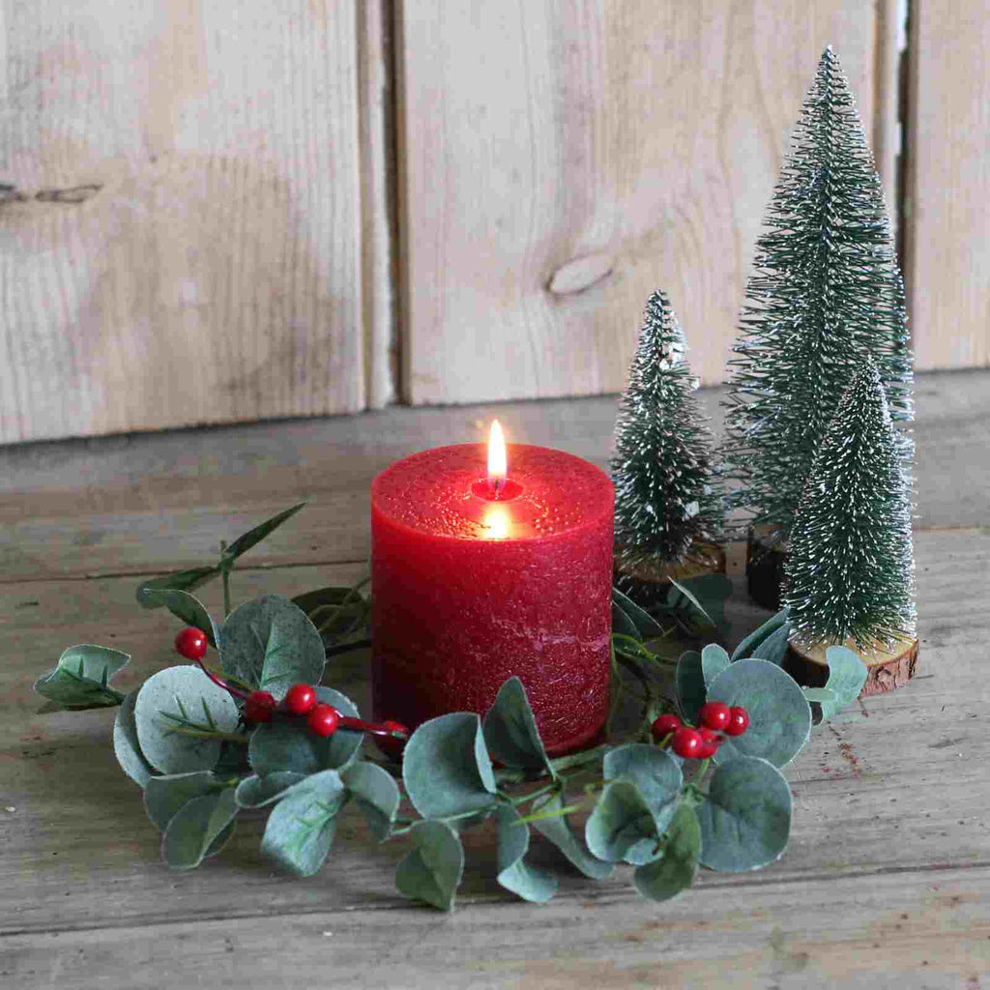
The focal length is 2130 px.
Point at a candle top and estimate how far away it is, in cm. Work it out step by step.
Pixel: (479, 517)
Edges: (371, 493), (613, 495)
Apparent size = sqrt((613 - 371)**2 + (495 - 493)**2) = 242 px
Physical size ~ 9.7 cm
Distance = focal length * physical size / apparent size = 2130 * 9.7 / 242 = 85.4 cm
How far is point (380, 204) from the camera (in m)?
1.247
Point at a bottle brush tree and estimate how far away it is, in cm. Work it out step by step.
Pixel: (662, 452)
Edges: (660, 292), (662, 567)
Apparent size = sqrt((662 - 660)**2 + (567 - 292)**2) = 275 px
Physical size ~ 12.7 cm
Distance = focal length * physical size / apparent size = 2130 * 12.7 / 275 = 98.4 cm
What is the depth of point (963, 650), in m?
0.956
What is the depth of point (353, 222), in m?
1.244
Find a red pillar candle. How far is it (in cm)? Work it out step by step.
Pixel: (493, 586)
Edges: (466, 444), (549, 749)
Apparent size = sqrt((549 - 466)**2 + (749 - 444)**2) = 316 px
Physical size ~ 12.5 cm
Distance = focal length * physical size / apparent size = 2130 * 12.5 / 316 = 84.3 cm
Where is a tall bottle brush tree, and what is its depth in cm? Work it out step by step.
Pixel: (814, 309)
Edges: (774, 594), (829, 47)
Apparent size = sqrt((829 - 774)**2 + (594 - 47)**2) = 550 px
Physical size ~ 24.9 cm
Distance = focal length * physical size / apparent size = 2130 * 24.9 / 550 = 96.4 cm
